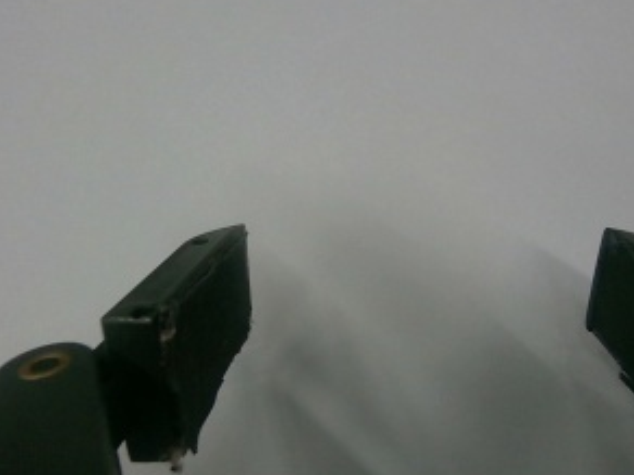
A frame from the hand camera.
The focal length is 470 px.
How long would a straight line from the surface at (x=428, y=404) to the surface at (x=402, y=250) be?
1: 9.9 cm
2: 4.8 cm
2
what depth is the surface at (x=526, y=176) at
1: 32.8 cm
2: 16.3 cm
2
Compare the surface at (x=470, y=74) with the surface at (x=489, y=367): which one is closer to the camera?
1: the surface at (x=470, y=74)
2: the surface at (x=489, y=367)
2
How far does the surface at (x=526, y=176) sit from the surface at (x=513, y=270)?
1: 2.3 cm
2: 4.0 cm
2
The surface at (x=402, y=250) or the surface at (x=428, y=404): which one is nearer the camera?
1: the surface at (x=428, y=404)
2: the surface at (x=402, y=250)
1
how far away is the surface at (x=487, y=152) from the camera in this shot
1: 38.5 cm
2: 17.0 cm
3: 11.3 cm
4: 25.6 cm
2
